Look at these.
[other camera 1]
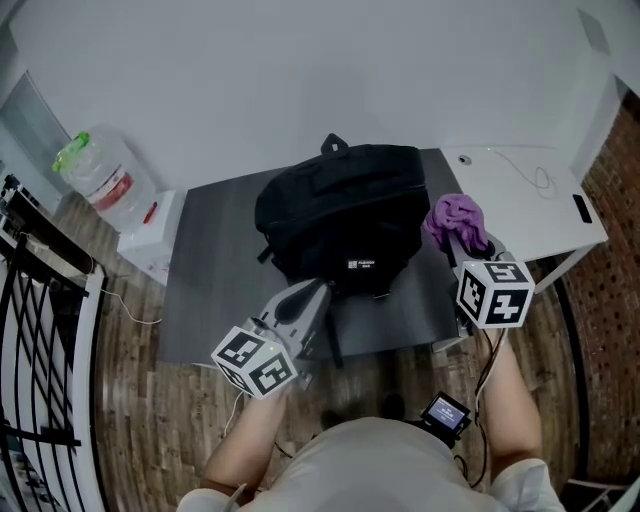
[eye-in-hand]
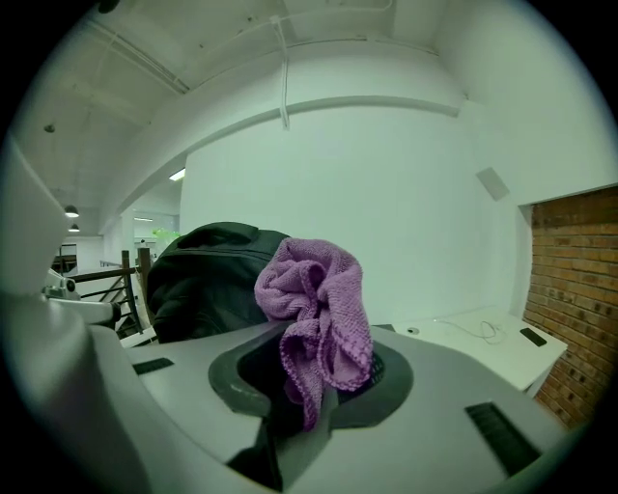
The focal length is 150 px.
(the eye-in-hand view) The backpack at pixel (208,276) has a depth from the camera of seventeen centimetres.
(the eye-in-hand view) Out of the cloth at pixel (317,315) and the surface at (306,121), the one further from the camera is the surface at (306,121).
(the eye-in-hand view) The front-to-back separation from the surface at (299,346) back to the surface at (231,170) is seventy-nine centimetres.
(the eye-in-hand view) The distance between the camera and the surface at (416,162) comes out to sixty-five centimetres.
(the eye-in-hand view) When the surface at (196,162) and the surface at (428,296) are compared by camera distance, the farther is the surface at (196,162).
